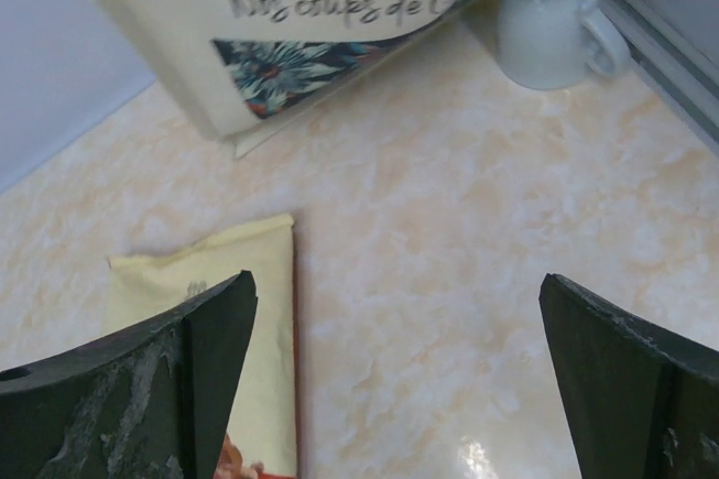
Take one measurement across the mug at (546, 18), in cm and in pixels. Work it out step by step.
Physical size ~ 7.2 cm
Endpoints: (498, 21), (604, 15)
Size in the image = sqrt((604 - 498)**2 + (21 - 15)**2) = 106 px
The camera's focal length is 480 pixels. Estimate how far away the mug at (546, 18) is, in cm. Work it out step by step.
Depth = focal length * physical size / size in the image = 480 * 7.2 / 106 = 32.6 cm
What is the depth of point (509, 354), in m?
0.325
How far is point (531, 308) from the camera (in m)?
0.330
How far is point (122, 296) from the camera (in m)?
0.420
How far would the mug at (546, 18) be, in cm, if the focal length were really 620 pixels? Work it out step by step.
Depth = focal length * physical size / size in the image = 620 * 7.2 / 106 = 42.1 cm
